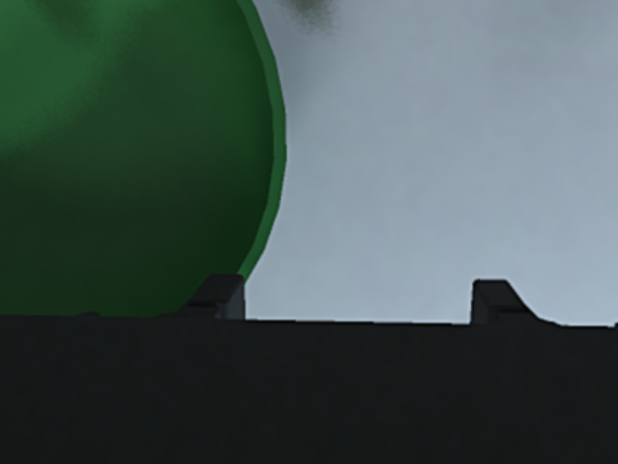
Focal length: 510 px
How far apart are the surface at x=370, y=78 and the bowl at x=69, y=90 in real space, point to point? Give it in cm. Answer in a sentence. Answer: I'd say 8.7 cm.
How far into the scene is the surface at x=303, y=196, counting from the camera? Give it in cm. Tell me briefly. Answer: Roughly 15.8 cm.
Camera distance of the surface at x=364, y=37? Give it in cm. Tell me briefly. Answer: 14.3 cm.
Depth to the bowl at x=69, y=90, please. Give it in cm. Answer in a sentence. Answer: It's 15.3 cm away.
